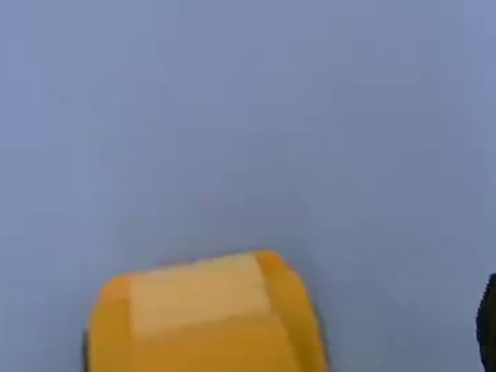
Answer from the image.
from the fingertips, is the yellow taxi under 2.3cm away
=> no
